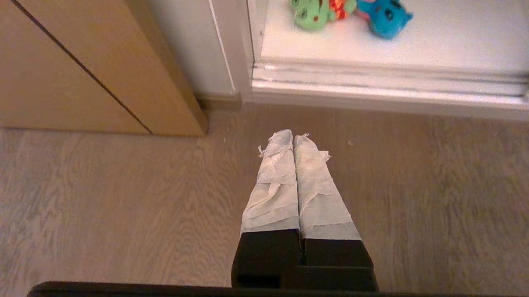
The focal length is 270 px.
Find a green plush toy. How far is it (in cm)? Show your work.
Location: (315, 11)
Endpoints: (294, 15), (348, 15)
Span in pixels = 348 - 294 = 54 px
Physical span ≈ 15.3 cm
Depth = focal length × physical span / span in pixels = 270 × 15.3 / 54 = 76.5 cm
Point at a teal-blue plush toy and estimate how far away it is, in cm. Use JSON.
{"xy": [390, 17], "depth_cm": 69.7}
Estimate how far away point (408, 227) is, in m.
0.650
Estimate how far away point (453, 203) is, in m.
0.666
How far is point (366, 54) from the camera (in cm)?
74.6
